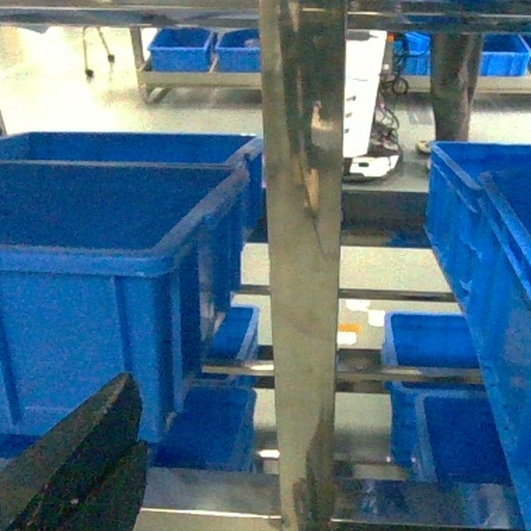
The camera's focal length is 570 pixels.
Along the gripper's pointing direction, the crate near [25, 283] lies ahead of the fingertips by 27.6 centimeters.
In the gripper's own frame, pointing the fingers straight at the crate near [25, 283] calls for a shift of 23.0 centimeters to the left and 16.2 centimeters down.
